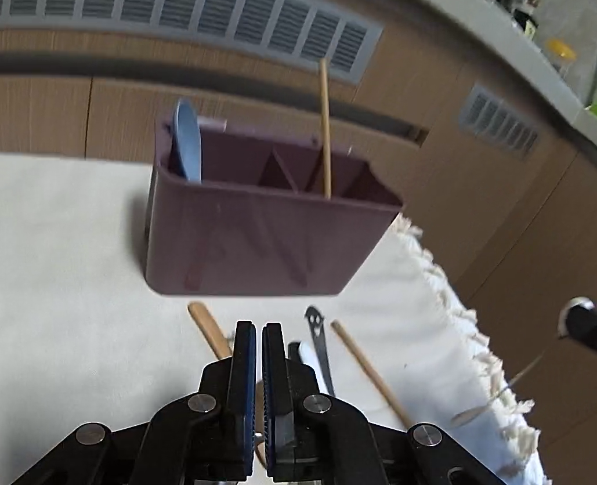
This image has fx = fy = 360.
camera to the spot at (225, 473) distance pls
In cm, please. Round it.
Roughly 7 cm from the viewpoint.
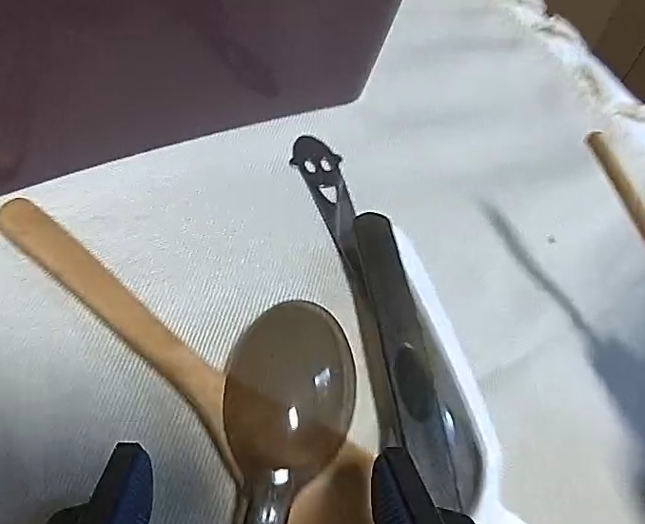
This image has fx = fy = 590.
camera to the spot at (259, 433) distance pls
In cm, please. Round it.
Roughly 13 cm from the viewpoint.
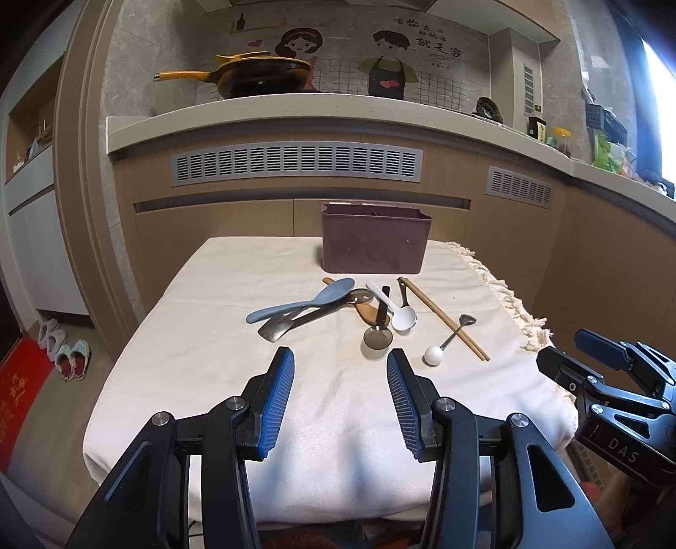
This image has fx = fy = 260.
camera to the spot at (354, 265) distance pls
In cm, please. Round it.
Roughly 44 cm from the viewpoint.
